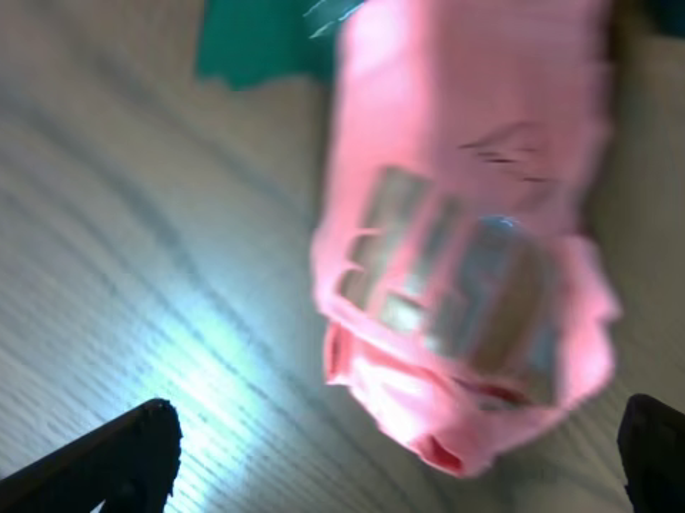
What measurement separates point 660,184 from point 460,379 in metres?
0.17

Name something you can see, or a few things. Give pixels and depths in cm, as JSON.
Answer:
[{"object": "pink garment", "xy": [465, 271], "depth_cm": 18.8}]

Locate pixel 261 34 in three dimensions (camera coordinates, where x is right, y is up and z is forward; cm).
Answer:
(-3.4, 9.4, 20.1)

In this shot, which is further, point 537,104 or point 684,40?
point 684,40

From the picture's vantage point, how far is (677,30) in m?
0.23

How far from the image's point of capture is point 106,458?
8.0cm

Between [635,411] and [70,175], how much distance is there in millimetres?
241

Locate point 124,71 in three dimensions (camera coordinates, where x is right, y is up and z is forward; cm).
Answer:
(-9.9, 8.5, 22.3)

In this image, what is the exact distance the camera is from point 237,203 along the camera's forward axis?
23.2 cm

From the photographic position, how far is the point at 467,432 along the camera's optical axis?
0.20 metres

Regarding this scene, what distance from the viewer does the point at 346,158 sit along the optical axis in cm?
19.5

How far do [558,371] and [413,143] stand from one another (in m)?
0.11

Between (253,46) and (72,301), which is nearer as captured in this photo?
(253,46)

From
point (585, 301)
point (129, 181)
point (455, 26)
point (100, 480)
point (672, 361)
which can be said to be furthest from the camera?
point (672, 361)

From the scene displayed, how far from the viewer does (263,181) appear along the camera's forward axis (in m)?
0.23

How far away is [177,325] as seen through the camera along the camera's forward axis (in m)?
0.24

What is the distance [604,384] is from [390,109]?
201mm

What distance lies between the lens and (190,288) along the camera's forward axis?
23.5 centimetres
